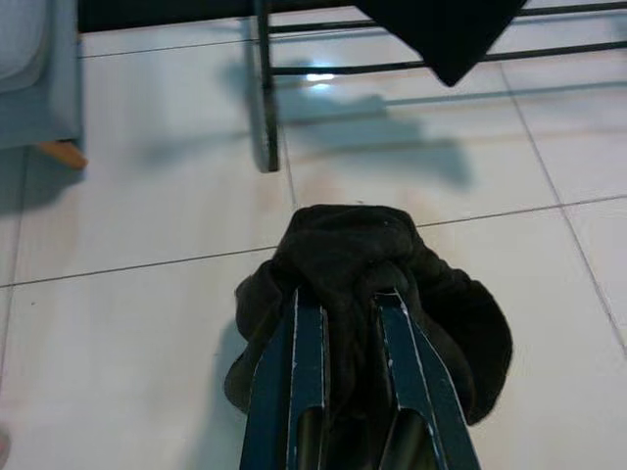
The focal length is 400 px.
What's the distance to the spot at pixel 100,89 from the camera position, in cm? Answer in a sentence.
The depth of the spot at pixel 100,89 is 95.3 centimeters.
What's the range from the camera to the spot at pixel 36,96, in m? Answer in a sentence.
The distance between the lens and the spot at pixel 36,96 is 0.616 meters.
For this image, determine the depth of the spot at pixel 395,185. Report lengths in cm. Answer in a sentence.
The distance between the lens and the spot at pixel 395,185 is 88.6 centimeters.
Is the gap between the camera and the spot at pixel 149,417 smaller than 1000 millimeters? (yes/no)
Yes.
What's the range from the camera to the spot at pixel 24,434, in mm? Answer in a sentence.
The camera sees the spot at pixel 24,434 at a depth of 683 millimeters.
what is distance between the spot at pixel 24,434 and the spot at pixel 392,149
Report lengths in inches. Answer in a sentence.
The spot at pixel 392,149 lies at a distance from the spot at pixel 24,434 of about 35.5 inches.
